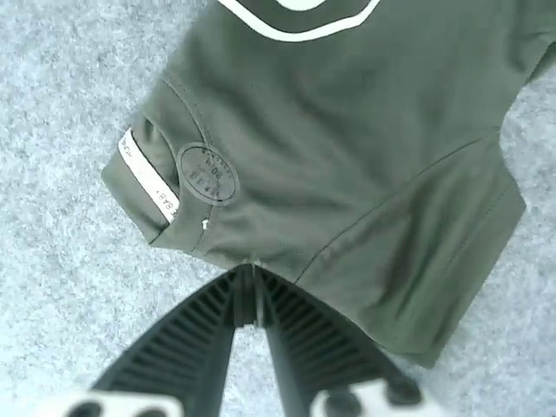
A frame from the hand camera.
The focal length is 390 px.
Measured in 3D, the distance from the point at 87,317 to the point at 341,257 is 16.3 centimetres.
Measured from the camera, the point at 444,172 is 21.5 centimetres away.
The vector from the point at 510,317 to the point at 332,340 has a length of 19.3 centimetres.
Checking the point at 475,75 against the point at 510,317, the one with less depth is the point at 475,75.
